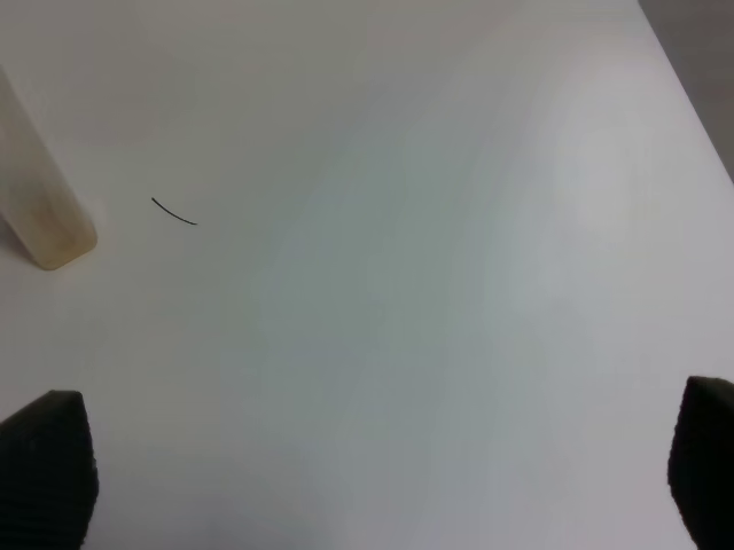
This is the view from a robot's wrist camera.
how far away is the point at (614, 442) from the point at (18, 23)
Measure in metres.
0.554m
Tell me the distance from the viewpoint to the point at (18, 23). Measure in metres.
0.576m
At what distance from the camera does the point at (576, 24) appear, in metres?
0.595m
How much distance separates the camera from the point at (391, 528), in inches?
13.2in
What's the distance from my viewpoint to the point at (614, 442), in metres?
0.368m
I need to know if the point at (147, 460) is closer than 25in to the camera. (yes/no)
yes
